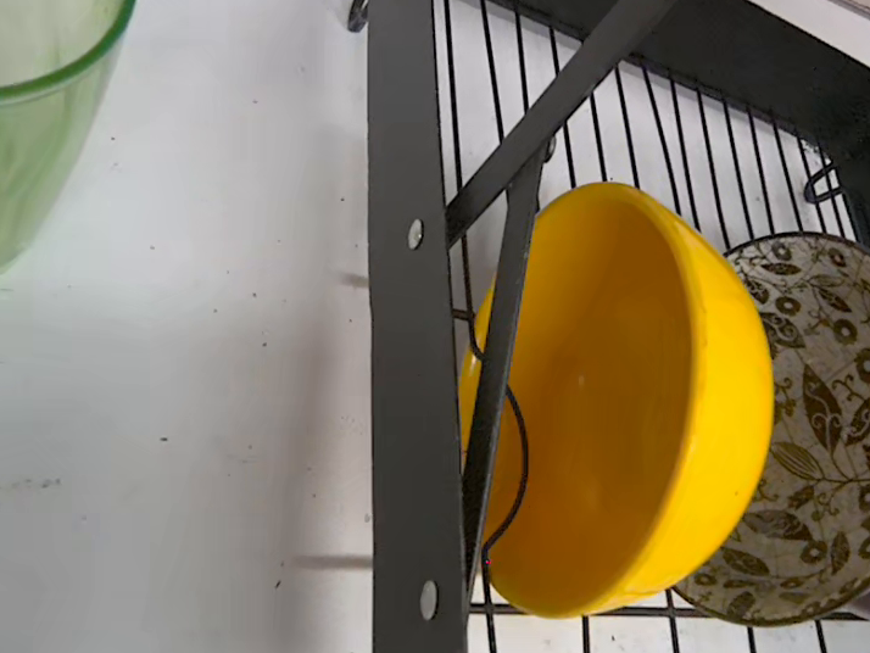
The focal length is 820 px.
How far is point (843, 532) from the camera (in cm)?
27.5
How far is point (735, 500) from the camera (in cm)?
19.6
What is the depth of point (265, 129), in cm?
29.2
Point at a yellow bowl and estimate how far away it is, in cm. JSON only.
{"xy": [642, 347], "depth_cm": 23.7}
